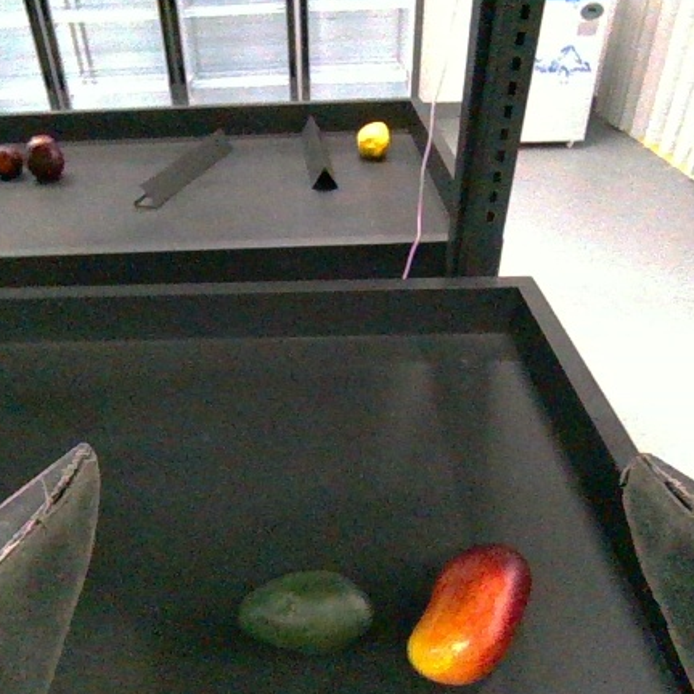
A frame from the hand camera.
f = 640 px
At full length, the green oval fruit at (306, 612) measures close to 10 cm.
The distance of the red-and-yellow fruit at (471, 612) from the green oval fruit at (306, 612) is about 12 cm.
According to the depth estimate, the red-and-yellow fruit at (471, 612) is 45 cm from the camera.
